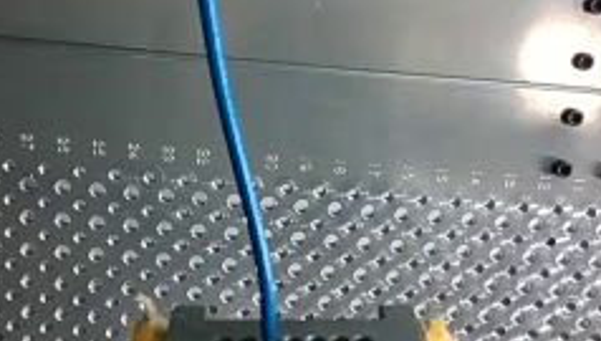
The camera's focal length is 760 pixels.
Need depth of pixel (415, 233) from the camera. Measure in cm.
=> 45.4 centimeters.
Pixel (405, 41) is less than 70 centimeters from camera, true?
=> Yes.
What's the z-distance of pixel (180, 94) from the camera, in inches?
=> 16.9 inches.
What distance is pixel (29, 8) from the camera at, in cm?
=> 41.8 centimeters.
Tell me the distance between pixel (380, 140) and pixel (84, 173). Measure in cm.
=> 17.2 centimeters.
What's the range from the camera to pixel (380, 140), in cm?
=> 44.0 centimeters.
